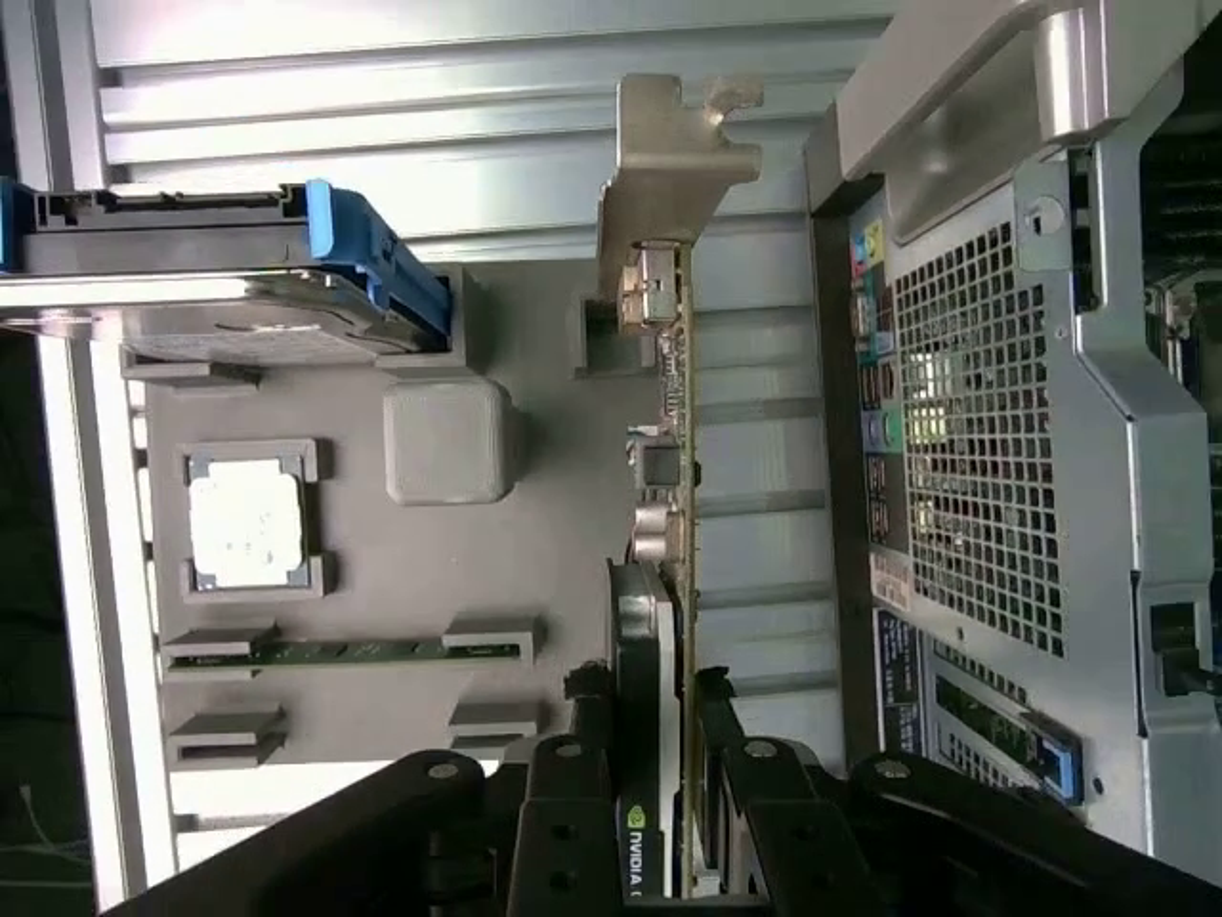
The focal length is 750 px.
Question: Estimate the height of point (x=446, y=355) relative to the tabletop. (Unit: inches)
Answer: 2

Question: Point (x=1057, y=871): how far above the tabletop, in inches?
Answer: 10

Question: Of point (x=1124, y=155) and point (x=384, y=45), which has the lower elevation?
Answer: point (x=384, y=45)

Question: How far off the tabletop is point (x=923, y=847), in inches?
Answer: 9

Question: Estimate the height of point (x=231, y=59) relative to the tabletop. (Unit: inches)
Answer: 0

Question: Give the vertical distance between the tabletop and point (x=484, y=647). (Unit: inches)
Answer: 1

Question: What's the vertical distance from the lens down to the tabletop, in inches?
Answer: 13

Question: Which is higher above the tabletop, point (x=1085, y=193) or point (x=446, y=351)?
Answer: point (x=1085, y=193)

